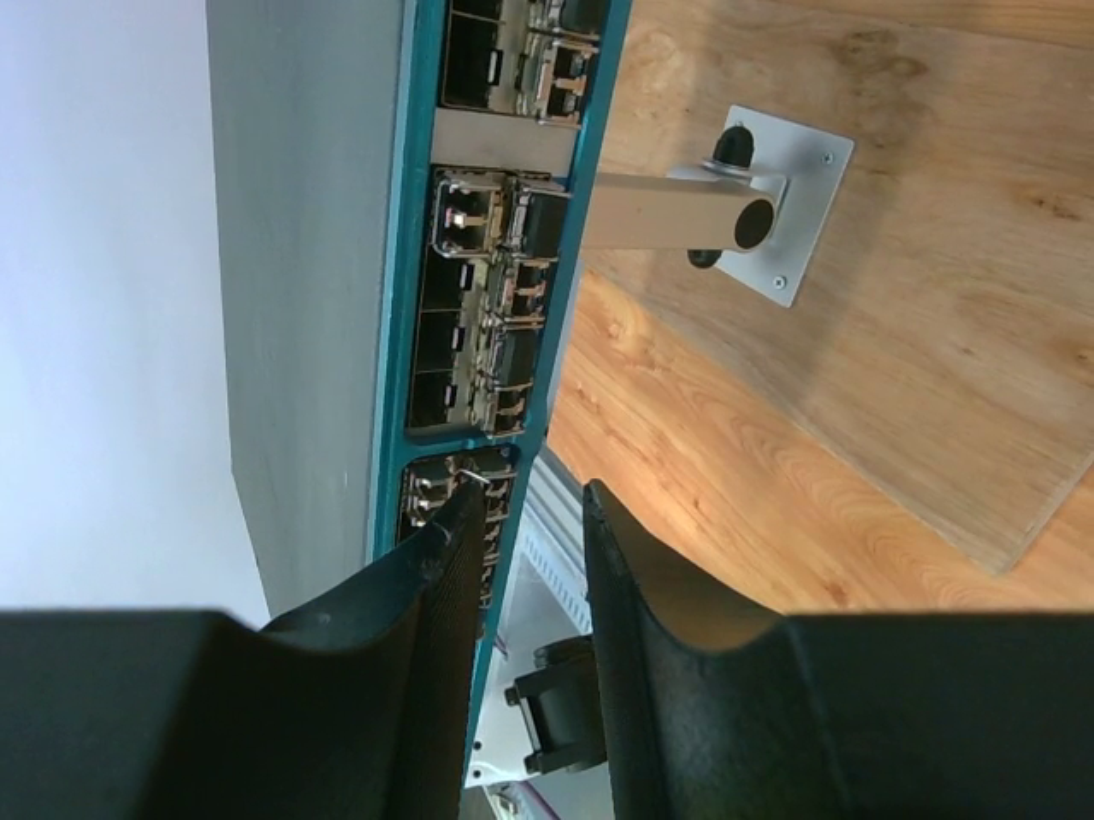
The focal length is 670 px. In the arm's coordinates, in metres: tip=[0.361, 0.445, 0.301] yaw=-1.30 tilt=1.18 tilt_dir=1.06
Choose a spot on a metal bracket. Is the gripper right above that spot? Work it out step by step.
Metal bracket: at (799, 163)
Going straight down, the gripper lands at: (1087, 404)
Error right in the picture ≈ -0.155 m
Error up in the picture ≈ 0.127 m
Picture right, in the arm's axes = (cos(yaw), sin(yaw)) = (cos(-1.30), sin(-1.30)) = (0.267, -0.964)
Picture up, in the arm's axes = (-sin(yaw), cos(yaw)) = (0.964, 0.267)
Move = error right * picture right + error up * picture up = -0.155 * (0.267, -0.964) + 0.127 * (0.964, 0.267) = (0.081, 0.183) m
New position = tip + move = (0.361, 0.445) + (0.081, 0.183) = (0.442, 0.628) m
Distance to move = sqrt(0.081^2 + 0.183^2) = 0.200 m
Lined up (within 0.02 m)? 0.200 >= 0.02, so no
